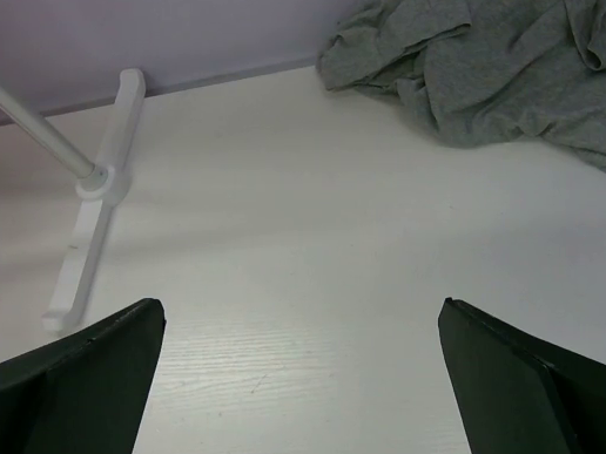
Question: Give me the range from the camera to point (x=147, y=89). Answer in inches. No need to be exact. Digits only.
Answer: 26

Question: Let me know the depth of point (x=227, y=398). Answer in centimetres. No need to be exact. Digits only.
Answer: 42

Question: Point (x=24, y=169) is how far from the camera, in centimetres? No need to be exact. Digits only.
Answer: 63

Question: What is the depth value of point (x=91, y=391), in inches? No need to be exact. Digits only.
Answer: 4

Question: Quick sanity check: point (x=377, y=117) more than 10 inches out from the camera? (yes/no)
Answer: Yes

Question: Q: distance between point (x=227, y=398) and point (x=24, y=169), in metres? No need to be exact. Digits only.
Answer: 0.45

